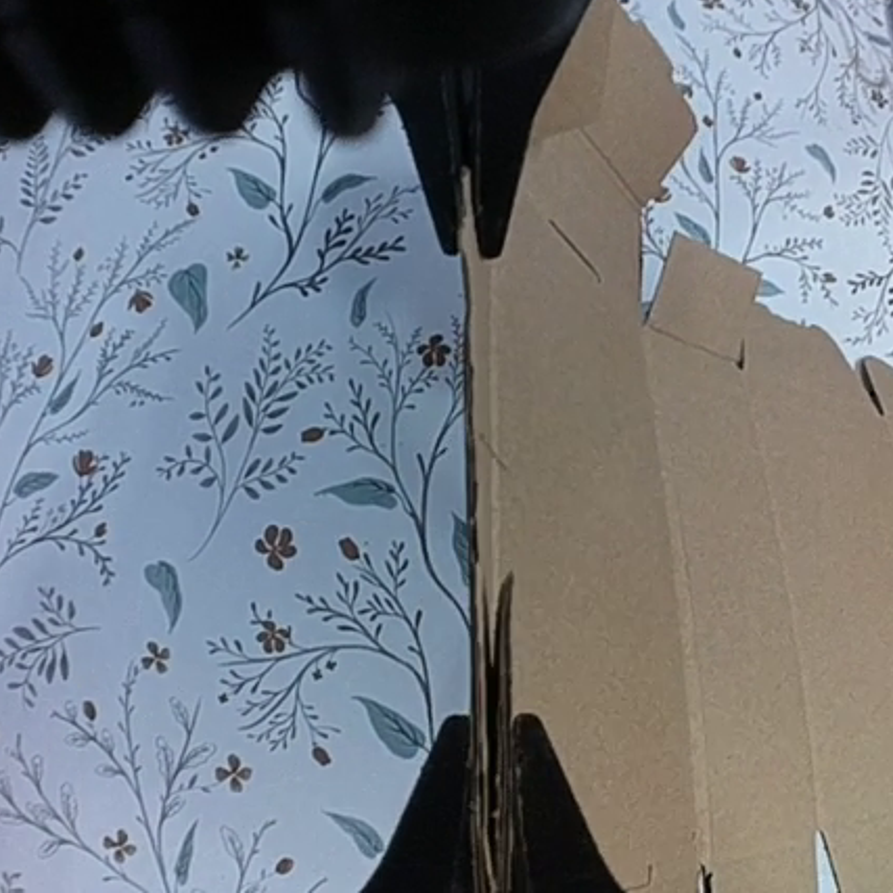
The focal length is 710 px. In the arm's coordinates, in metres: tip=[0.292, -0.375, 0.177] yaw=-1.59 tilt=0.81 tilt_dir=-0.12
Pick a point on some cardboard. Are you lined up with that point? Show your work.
Cardboard: pixel (762, 657)
Where the gripper would land if lowered straight down: (444, 684)
Gap right in the picture ≈ 0.122 m
Gap up in the picture ≈ 0.005 m
Picture right, in the arm's axes = (cos(yaw), sin(yaw)) = (cos(-1.59), sin(-1.59)) = (-0.019, -1.000)
Picture up, in the arm's axes = (-sin(yaw), cos(yaw)) = (1.000, -0.019)
Move = gap right × picture right + gap up × picture up = 0.122 × (-0.019, -1.000) + 0.005 × (1.000, -0.019) = (0.003, -0.122) m
Goal = tip + move = (0.292, -0.375) + (0.003, -0.122) = (0.295, -0.497) m
Length of the move = √(0.003² + (-0.122)²) = 0.122 m
Lined up (within 0.02 m)? 0.122 ≥ 0.02, so no
